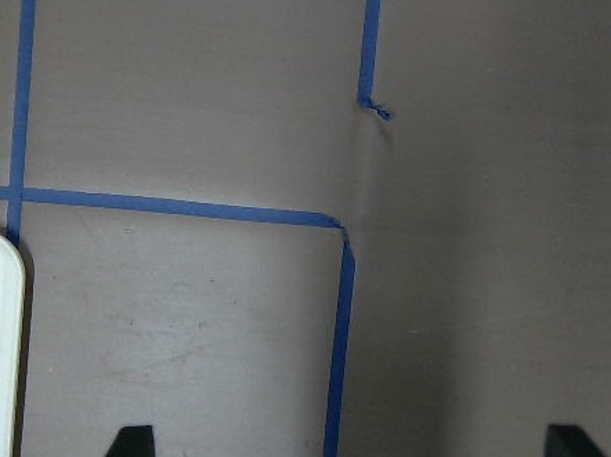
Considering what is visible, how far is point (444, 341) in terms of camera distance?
46.3cm

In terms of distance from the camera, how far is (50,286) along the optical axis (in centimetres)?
45.9

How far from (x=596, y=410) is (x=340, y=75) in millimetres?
304

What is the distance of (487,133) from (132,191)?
25.4 cm

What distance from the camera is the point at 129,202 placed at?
454mm

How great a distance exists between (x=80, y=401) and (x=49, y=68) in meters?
0.24

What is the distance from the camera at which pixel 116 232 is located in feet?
1.50

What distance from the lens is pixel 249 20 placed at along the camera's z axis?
1.454 feet

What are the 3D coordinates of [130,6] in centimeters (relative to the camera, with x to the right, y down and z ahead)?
(-12.2, -15.5, 44.2)

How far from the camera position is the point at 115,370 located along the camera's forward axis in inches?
18.29

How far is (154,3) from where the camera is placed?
0.44 meters

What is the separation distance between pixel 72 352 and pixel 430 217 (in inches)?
10.78

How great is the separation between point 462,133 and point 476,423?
20.9 centimetres

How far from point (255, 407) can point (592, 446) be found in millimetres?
356

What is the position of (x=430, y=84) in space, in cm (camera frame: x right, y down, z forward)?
(8.8, -10.1, 44.7)

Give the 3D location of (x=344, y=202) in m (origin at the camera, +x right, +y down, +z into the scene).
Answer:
(0.028, -0.019, 0.454)

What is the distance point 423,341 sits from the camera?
1.518 ft

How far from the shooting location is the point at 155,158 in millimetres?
451
